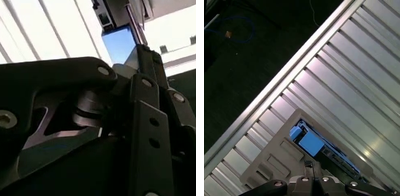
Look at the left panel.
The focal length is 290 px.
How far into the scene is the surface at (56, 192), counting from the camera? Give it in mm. 67 millimeters.
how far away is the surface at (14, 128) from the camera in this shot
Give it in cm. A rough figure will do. 8 centimeters.
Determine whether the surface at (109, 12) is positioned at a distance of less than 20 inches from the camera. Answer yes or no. Yes.
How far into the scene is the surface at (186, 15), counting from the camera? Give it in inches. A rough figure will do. 13 inches.
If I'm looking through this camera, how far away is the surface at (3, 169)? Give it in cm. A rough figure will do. 8 centimeters.
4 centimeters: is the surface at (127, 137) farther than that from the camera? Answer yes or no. Yes.
